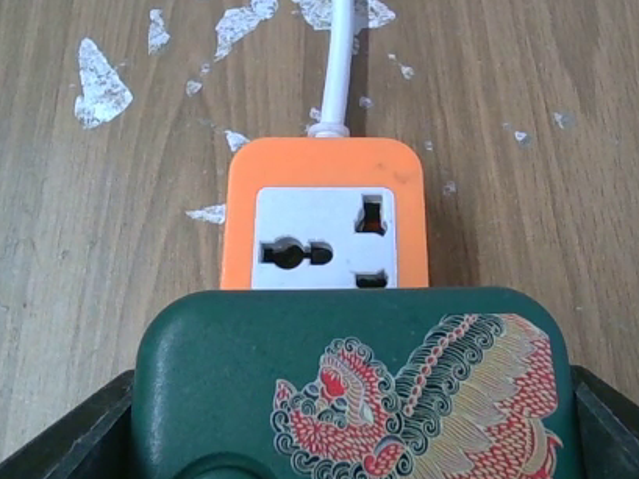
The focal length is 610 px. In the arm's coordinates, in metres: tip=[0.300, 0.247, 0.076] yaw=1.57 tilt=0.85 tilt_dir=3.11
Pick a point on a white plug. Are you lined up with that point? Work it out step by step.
White plug: at (324, 239)
Where the gripper would land, going straight down: (355, 405)
Offset right in the image ~ -0.006 m
Offset up in the image ~ 0.040 m
Image right, in the arm's axes = (cos(yaw), sin(yaw)) = (cos(1.57), sin(1.57)) = (0.001, 1.000)
Image up, in the arm's axes = (-sin(yaw), cos(yaw)) = (-1.000, 0.001)
Move = offset right * image right + offset up * image up = -0.006 * (0.001, 1.000) + 0.040 * (-1.000, 0.001) = (-0.040, -0.006) m
Target = tip + move = (0.300, 0.247) + (-0.040, -0.006) = (0.260, 0.241) m
Length of the move = sqrt((-0.040)**2 + (-0.006)**2) = 0.040 m
Lined up (within 0.02 m)? 0.040 >= 0.02, so no
